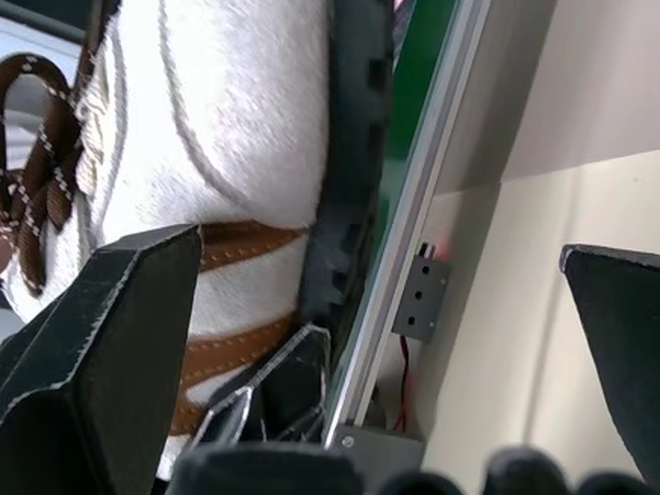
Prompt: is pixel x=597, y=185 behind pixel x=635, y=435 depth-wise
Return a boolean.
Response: true

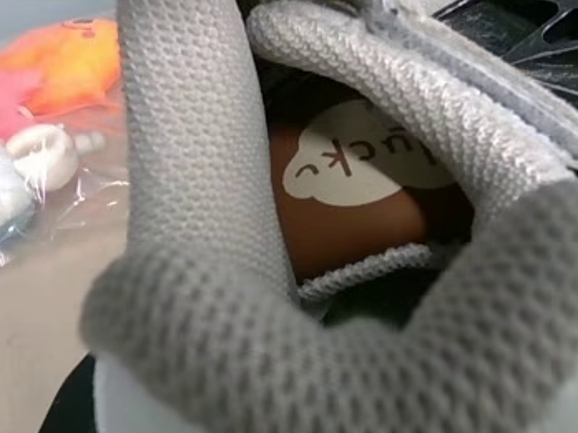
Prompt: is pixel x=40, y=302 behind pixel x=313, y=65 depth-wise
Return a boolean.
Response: true

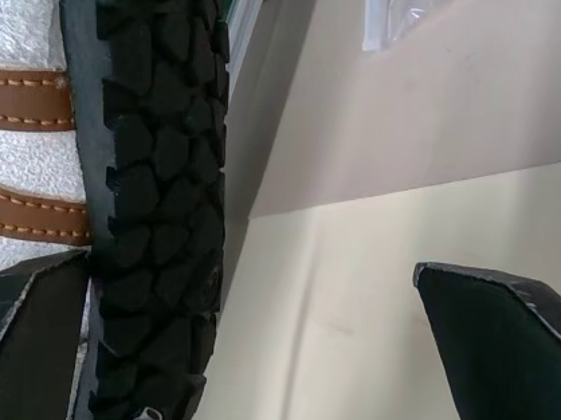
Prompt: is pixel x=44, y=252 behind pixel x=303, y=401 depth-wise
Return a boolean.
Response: false

